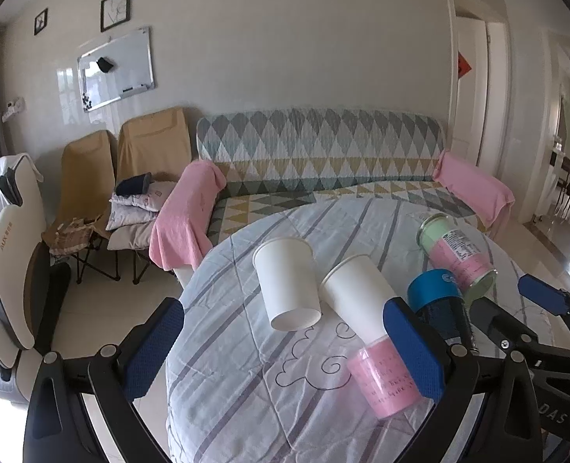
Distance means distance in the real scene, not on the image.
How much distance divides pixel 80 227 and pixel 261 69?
144.3 cm

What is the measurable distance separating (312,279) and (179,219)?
63.9cm

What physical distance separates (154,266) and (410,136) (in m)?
1.83

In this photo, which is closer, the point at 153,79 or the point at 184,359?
the point at 184,359

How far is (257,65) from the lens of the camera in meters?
1.14

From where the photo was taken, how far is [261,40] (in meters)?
1.05

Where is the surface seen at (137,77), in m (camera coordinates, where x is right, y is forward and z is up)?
(-0.895, 1.033, 0.937)

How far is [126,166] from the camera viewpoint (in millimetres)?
1228

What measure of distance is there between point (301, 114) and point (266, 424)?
1.38 m

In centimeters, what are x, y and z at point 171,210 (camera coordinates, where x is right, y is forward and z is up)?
(-39.6, 77.9, 7.2)

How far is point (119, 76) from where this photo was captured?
99.4cm

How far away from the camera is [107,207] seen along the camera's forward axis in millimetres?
1116

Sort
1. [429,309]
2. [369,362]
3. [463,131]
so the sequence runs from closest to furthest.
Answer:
[369,362]
[429,309]
[463,131]

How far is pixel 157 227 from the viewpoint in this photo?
2.441 ft

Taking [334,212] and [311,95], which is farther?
[311,95]

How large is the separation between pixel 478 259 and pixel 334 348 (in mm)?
207

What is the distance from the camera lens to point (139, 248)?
1.01m

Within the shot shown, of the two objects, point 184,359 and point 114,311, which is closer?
point 184,359

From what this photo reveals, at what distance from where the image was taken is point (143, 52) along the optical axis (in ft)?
3.13

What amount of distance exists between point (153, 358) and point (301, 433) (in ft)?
0.53

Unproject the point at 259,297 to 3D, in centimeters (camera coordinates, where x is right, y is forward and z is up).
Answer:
(-3.1, 28.8, -8.0)

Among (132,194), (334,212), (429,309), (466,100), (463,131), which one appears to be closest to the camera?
(429,309)

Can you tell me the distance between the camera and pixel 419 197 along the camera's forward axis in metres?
1.20
